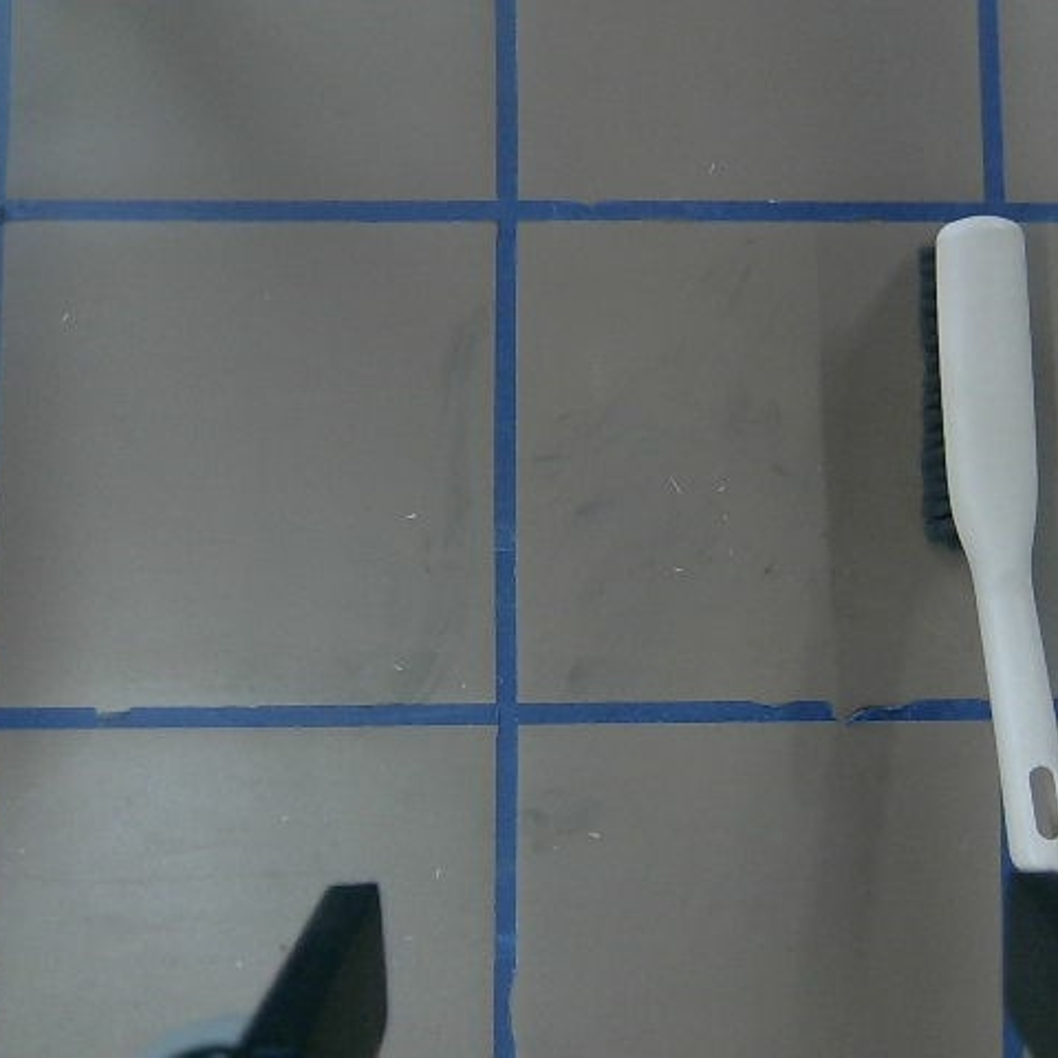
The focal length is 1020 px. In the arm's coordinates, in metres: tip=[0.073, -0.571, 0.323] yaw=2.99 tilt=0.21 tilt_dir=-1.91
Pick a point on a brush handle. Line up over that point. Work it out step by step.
Brush handle: at (981, 258)
Where the gripper would land: (618, 727)
Error right in the image ≈ 0.157 m
Error up in the image ≈ 0.200 m
Image right, in the arm's axes = (cos(yaw), sin(yaw)) = (cos(2.99), sin(2.99)) = (-0.989, 0.151)
Image up, in the arm's axes = (-sin(yaw), cos(yaw)) = (-0.151, -0.989)
Move = error right × image right + error up × image up = 0.157 × (-0.989, 0.151) + 0.200 × (-0.151, -0.989) = (-0.185, -0.174) m
Goal = tip + move = (0.073, -0.571) + (-0.185, -0.174) = (-0.112, -0.745) m
Distance to move = √((-0.185)² + (-0.174)²) = 0.254 m
Lined up before the move (within 0.02 m)? 0.254 ≥ 0.02, so no
